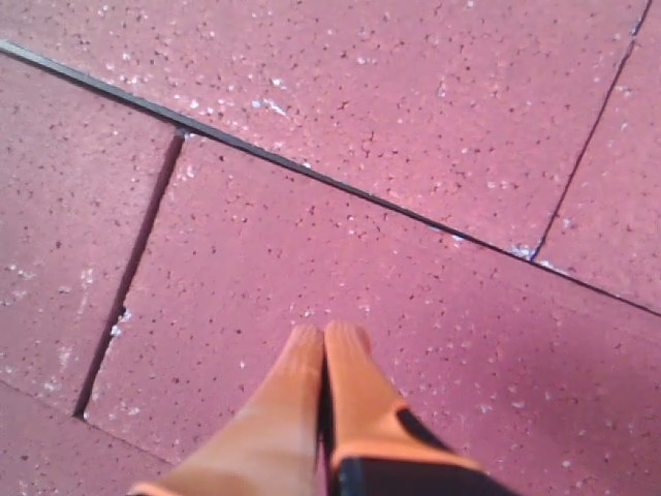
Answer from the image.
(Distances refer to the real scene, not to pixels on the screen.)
As the crow flies, the spot at column 641, row 133 to the spot at column 621, row 220 is 3 cm.
From the viewpoint of this photo, the spot at column 621, row 220 is 17 cm away.
The spot at column 134, row 208 is more remote from the camera than the spot at column 627, row 160 by 3 cm.
Looking through the camera, the spot at column 641, row 133 is about 16 cm away.
From where the picture was taken, the spot at column 375, row 305 is about 18 cm away.
The z-distance from the camera to the spot at column 377, row 328 is 18 cm.
